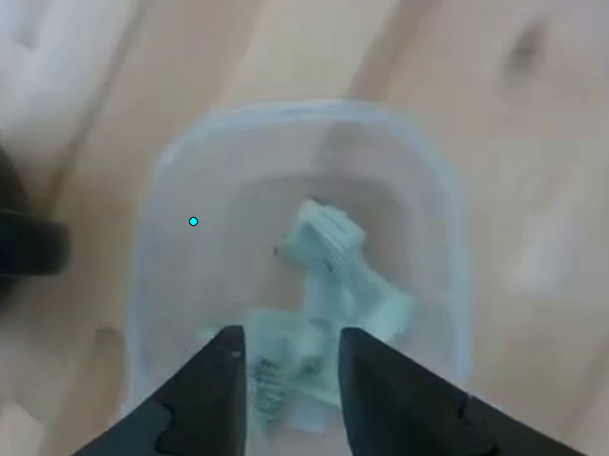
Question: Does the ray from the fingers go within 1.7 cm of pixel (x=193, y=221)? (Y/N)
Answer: N

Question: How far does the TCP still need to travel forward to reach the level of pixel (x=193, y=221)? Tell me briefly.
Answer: Measured along the approach axis, the fingertips are short of pixel (x=193, y=221) by 10.7 cm.

